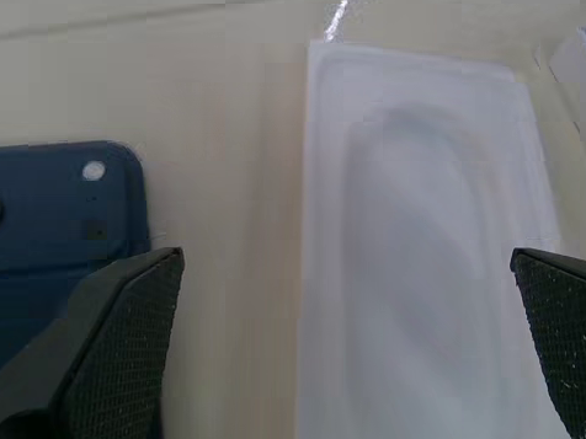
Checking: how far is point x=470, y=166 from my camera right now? Roughly 19.3 cm.
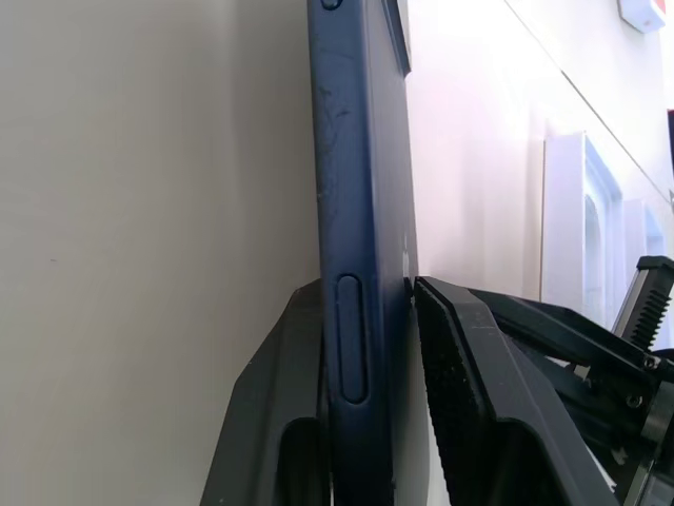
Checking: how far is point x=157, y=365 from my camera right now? Roughly 8.9 cm.
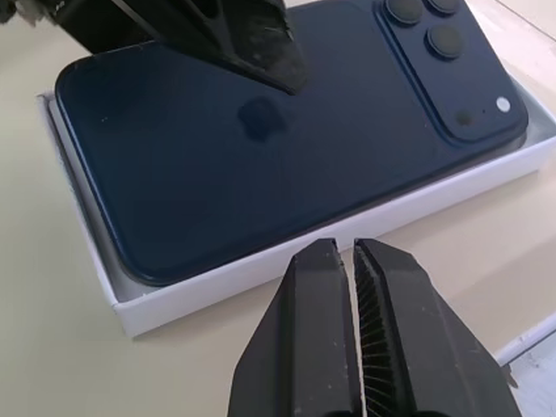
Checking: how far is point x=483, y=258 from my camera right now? Roughly 19.3 cm.
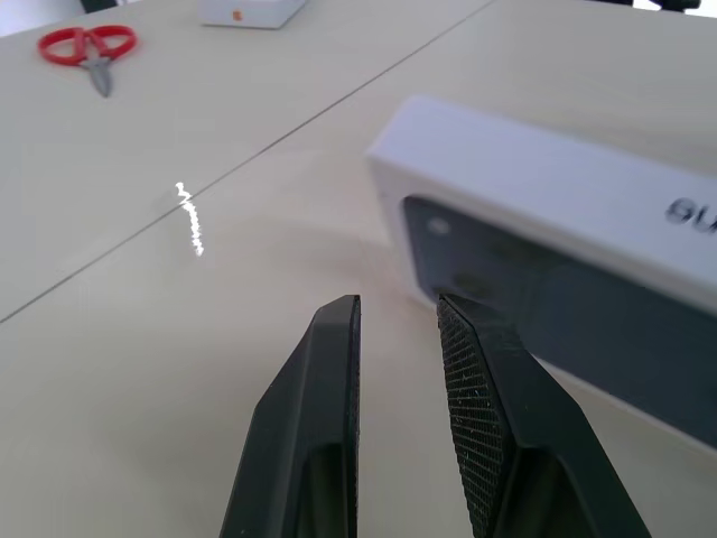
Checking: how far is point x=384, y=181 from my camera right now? Roughly 14.2 cm.
